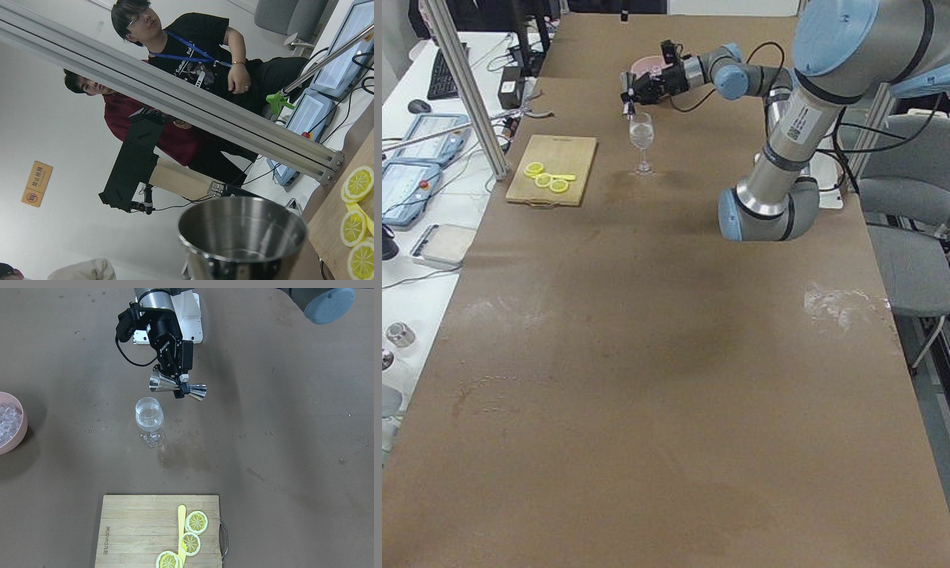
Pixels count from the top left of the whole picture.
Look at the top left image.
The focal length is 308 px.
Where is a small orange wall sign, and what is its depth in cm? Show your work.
Location: (36, 186)
Opposite edges: (27, 180), (46, 187)
Size in pixels = √((46 - 27)² + (187 - 180)²) = 20 px
True size ≈ 15.8 cm
Distance = focal length × true size / size in pixels = 308 × 15.8 / 20 = 243.3 cm
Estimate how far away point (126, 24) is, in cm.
143.7
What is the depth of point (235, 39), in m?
1.52
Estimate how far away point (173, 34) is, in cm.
154.7
